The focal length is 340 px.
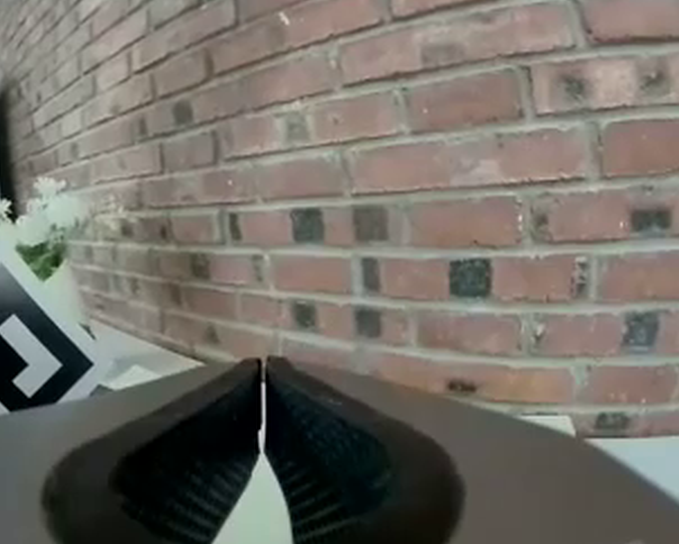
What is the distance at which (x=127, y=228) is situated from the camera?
0.534 meters

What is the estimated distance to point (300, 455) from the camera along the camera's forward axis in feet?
0.324

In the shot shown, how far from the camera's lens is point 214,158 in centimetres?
41.4

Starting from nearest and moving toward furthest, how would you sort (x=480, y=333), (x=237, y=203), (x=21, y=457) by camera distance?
(x=21, y=457) → (x=480, y=333) → (x=237, y=203)

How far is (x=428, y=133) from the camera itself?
0.314 metres

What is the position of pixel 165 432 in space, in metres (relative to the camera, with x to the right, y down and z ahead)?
(-0.037, 0.038, 0.069)

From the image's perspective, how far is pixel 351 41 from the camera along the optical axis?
305 mm

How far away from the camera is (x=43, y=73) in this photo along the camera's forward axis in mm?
518

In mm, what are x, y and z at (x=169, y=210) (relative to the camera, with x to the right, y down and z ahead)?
(-262, -89, 476)

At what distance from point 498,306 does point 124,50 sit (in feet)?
2.154

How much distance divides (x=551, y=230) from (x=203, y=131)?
1.406 feet

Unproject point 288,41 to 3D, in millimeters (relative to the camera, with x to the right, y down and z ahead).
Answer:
(-50, -260, 324)

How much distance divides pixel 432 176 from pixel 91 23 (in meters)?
0.678

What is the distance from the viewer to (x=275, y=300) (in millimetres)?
448

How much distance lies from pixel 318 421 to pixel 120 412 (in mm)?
50

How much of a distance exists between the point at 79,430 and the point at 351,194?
1.091 ft

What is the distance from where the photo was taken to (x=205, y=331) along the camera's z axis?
1.719 feet

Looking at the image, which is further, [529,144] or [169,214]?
[169,214]

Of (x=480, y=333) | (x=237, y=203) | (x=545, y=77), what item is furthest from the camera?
(x=237, y=203)

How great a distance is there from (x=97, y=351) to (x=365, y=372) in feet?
1.165

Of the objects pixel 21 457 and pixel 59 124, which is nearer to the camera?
pixel 21 457

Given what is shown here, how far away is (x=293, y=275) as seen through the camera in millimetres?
426

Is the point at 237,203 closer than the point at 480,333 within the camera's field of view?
No
